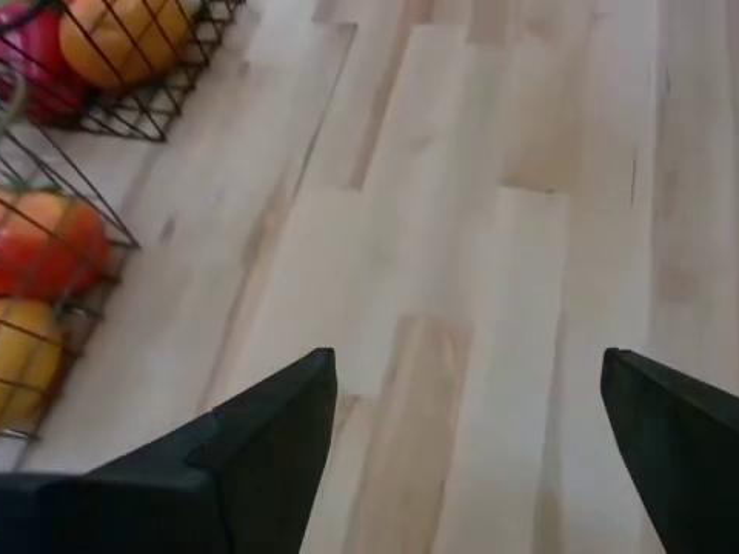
**Question:** After turning the picture upside down, would the red pepper at [57, 83] end up nearer the bottom edge than the fruit at [16, 359]?
**Answer:** yes

**Question:** Which half of a mirrored copy of this photo contains the red pepper at [57, 83], right or left?
**Answer:** right

**Question:** Turning the picture 90 degrees anticlockwise into portrait, which half would hold the fruit at [16, 359], the bottom or top?
**Answer:** bottom

**Question:** With 12 o'clock as straight ahead, which is closer to the direction of the red pepper at [57, 83] for a viewer at the camera looking where it looks: 3 o'clock or 9 o'clock?
**Answer:** 9 o'clock

